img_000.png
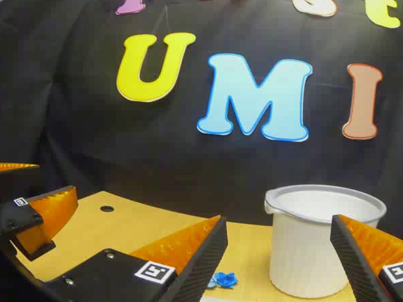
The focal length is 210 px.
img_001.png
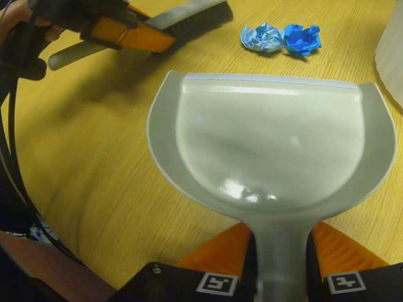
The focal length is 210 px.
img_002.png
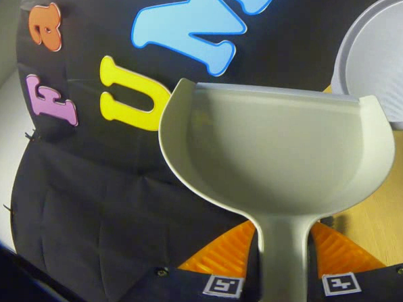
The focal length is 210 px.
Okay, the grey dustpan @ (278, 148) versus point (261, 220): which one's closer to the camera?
point (261, 220)
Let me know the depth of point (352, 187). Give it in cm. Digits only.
12.4
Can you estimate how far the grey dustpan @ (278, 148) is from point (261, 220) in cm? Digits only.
7.1
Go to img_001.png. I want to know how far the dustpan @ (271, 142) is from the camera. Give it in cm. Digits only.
16.6
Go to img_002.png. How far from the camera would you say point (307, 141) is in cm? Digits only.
15.1
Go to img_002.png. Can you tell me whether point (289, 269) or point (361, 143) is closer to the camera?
point (289, 269)
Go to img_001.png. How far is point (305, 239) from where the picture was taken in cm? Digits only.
9.9
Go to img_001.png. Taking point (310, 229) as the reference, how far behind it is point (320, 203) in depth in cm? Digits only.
2.9
